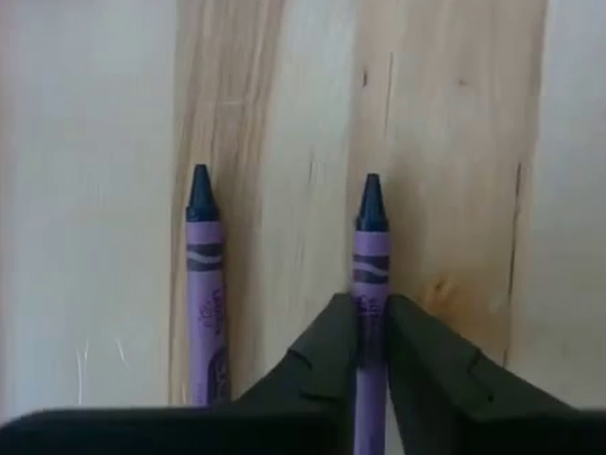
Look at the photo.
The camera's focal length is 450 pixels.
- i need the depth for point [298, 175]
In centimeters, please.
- 10.1 cm
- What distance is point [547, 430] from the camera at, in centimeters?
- 3.6 cm
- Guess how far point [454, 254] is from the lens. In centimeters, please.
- 9.7 cm
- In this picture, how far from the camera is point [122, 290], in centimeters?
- 11.1 cm
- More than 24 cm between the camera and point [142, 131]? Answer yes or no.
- no
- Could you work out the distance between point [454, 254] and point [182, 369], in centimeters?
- 7.1 cm
